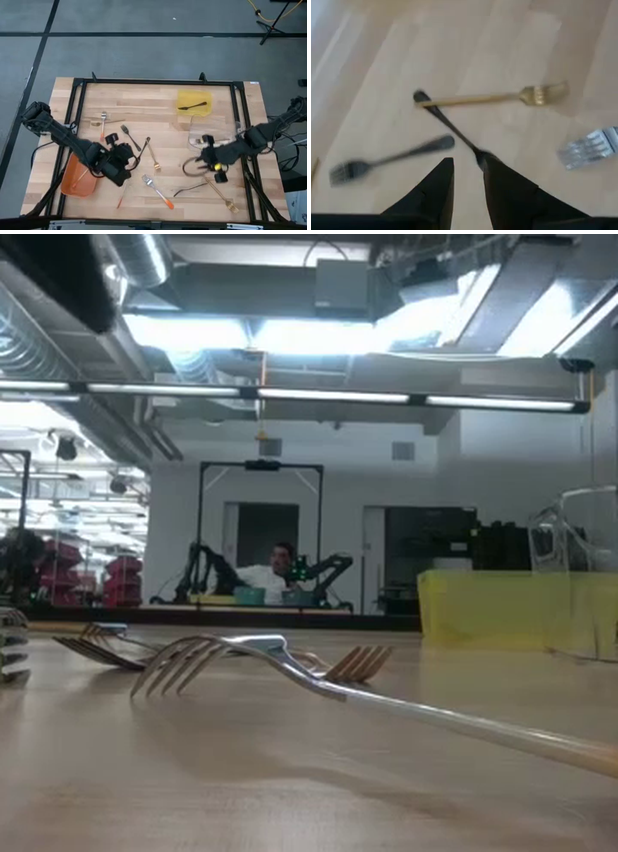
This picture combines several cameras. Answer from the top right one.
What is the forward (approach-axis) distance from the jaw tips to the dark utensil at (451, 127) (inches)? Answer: 7.1 inches.
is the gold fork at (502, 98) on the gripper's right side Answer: Yes.
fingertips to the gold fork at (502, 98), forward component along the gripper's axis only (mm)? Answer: 191 millimeters.
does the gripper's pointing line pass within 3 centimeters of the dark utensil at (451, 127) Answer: No.
